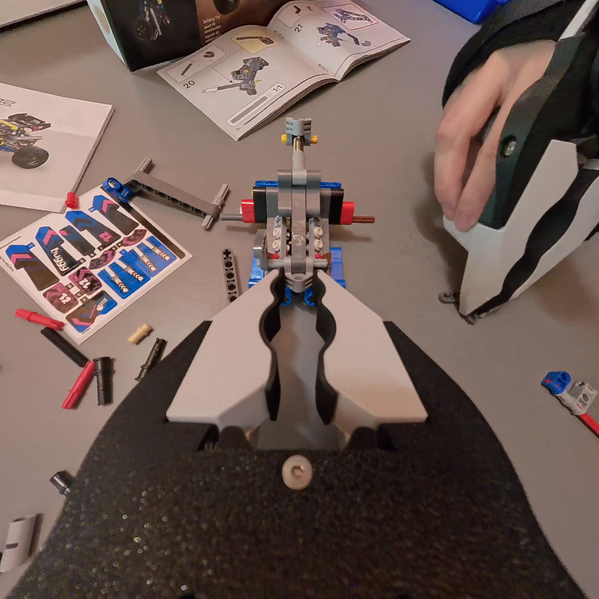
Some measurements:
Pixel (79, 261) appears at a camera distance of 6 inches.
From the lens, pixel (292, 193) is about 6 inches away.
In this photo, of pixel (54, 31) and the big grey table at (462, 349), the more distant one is pixel (54, 31).
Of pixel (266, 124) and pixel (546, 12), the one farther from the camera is pixel (266, 124).
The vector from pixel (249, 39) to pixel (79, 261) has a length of 10 inches.
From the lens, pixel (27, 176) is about 7 inches away.
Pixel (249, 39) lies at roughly 9 inches from the camera.
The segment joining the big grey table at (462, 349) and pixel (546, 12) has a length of 7 inches.
